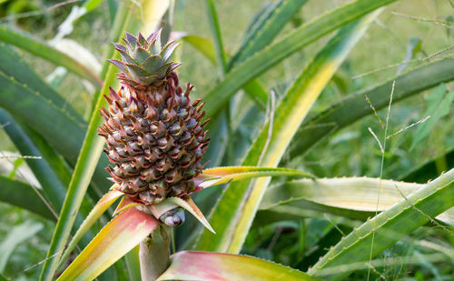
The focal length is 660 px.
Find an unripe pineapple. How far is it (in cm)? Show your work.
Pixel: (152, 124)
Edges: (140, 35), (160, 200)
Span in pixels = √((160 - 140)² + (200 - 35)²) = 166 px
Real span ≈ 17.3 cm
Distance = focal length × real span / span in pixels = 660 × 17.3 / 166 = 68.8 cm
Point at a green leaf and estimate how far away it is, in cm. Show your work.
Pixel: (81, 170)
Edges: (48, 279), (127, 9)
Span in pixels = √((127 - 48)² + (279 - 9)²) = 281 px
Real span ≈ 33.7 cm
Distance = focal length × real span / span in pixels = 660 × 33.7 / 281 = 79.2 cm
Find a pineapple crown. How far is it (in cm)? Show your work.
Pixel: (144, 59)
Edges: (109, 61), (171, 55)
Span in pixels = √((171 - 109)² + (61 - 55)²) = 62 px
Real span ≈ 6.2 cm
Distance = focal length × real span / span in pixels = 660 × 6.2 / 62 = 66.0 cm
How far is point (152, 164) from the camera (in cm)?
68.7
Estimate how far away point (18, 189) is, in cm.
93.7
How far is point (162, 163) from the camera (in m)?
0.682
